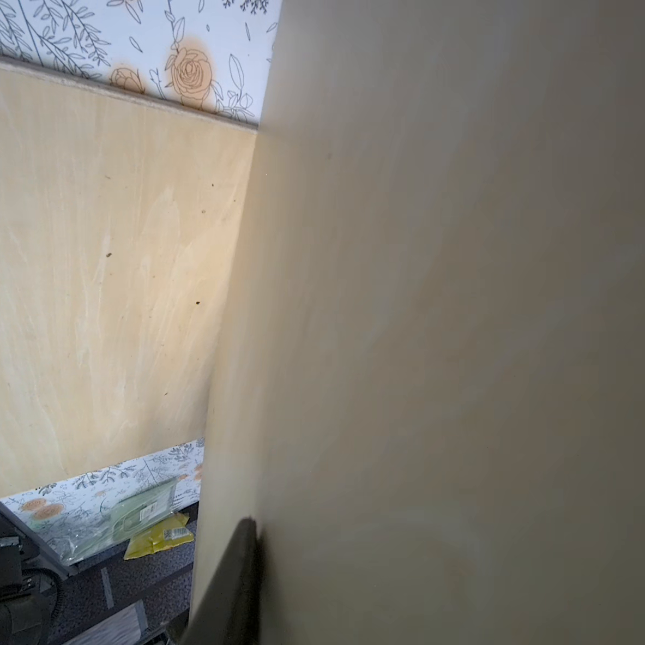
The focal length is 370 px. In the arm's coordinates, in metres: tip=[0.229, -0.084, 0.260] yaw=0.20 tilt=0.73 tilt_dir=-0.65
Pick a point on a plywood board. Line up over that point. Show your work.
Plywood board: pixel (50, 198)
Going straight down, the gripper lands at: (73, 94)
Gap right in the image ~ -0.040 m
Gap up in the image ~ -0.050 m
Image right, in the arm's axes = (cos(yaw), sin(yaw)) = (cos(0.20), sin(0.20)) = (0.980, 0.199)
Image up, in the arm's axes = (-sin(yaw), cos(yaw)) = (-0.199, 0.980)
Move = gap right * image right + gap up * image up = -0.040 * (0.980, 0.199) + (-0.050) * (-0.199, 0.980) = (-0.029, -0.057) m
New position = tip + move = (0.229, -0.084) + (-0.029, -0.057) = (0.200, -0.141) m
Length of the move = sqrt((-0.029)**2 + (-0.057)**2) = 0.064 m
Lined up to begin with (within 0.02 m)? 0.064 >= 0.02, so no
